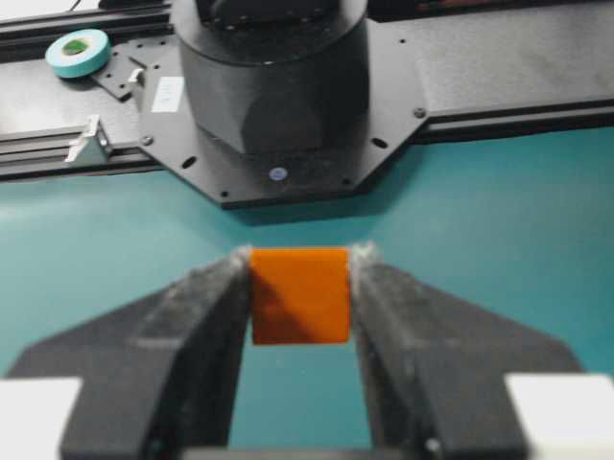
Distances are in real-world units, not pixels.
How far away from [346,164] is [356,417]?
168 mm

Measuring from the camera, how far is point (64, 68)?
53.0 cm

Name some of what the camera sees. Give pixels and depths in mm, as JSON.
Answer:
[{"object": "tape roll", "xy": [78, 50], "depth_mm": 545}, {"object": "block", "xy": [299, 294], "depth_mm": 156}]

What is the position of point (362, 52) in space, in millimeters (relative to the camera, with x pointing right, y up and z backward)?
(38, 121, -405)

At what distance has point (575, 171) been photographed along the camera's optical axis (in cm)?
42.5

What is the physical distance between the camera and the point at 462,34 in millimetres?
536

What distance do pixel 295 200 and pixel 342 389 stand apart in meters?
0.133

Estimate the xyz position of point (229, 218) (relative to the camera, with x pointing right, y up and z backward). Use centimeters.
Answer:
(-5.0, 1.3, -42.5)

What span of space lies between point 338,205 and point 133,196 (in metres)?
0.147

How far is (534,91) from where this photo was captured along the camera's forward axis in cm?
48.4

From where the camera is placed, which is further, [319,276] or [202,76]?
[202,76]

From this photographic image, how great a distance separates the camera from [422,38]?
0.539 m

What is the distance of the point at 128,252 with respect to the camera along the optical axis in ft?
1.361

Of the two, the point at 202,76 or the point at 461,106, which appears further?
the point at 461,106

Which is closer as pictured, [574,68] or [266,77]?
[266,77]

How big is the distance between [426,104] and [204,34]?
0.163 metres

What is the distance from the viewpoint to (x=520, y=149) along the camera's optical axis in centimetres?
44.2

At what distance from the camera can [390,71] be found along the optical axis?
18.42 inches
